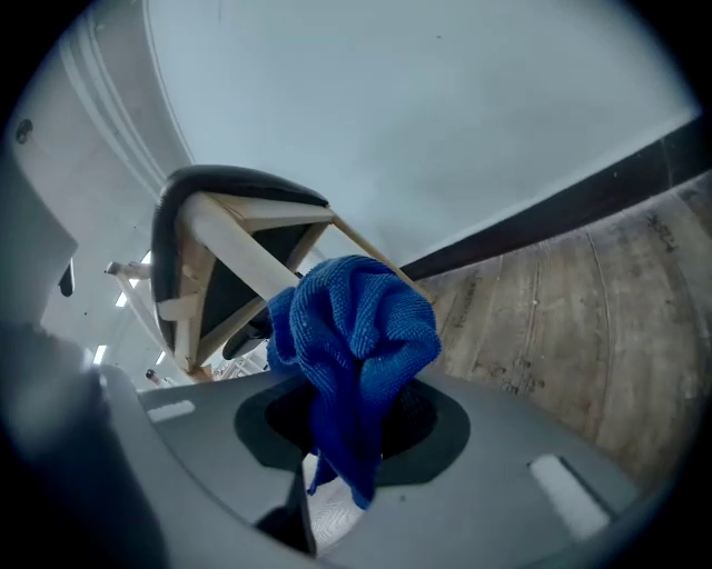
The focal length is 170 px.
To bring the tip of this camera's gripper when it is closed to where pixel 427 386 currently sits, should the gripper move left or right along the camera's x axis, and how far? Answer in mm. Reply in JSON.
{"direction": "right", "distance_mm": 42}

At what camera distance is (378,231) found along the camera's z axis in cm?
55.5

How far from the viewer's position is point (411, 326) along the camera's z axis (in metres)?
0.072

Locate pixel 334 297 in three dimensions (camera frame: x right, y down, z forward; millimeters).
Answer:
(-10, 6, 74)

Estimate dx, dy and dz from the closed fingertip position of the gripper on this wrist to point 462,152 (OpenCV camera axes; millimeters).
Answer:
(197, -287, 121)

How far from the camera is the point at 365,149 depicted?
1.099 ft

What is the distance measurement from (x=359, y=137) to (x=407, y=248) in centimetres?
34.9

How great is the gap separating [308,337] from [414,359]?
0.047m

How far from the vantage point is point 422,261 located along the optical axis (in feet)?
1.757

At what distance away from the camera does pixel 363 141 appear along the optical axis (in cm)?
32.0

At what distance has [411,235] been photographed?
47.9 centimetres

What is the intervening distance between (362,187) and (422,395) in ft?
1.623

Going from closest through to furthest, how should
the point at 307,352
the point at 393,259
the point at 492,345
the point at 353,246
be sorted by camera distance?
the point at 307,352, the point at 492,345, the point at 393,259, the point at 353,246

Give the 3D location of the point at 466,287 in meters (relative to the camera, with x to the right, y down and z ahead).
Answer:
(0.275, 0.010, 0.376)

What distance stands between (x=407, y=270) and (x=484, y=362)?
444mm

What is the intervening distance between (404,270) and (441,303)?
0.790 ft

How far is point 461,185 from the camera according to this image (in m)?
0.278

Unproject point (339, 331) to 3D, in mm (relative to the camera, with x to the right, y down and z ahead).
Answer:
(-7, 22, 75)

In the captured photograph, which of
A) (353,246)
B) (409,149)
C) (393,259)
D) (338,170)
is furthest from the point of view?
(353,246)

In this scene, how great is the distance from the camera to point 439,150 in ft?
0.819

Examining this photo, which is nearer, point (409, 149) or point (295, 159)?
point (409, 149)

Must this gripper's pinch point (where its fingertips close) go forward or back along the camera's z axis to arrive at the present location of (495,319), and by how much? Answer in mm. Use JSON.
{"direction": "forward", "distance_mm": 144}

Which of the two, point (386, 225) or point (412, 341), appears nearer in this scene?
point (412, 341)

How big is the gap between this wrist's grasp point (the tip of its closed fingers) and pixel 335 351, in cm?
4.0

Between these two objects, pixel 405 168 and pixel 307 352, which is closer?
pixel 307 352

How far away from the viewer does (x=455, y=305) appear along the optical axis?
0.374 metres

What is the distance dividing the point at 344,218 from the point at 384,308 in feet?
1.940
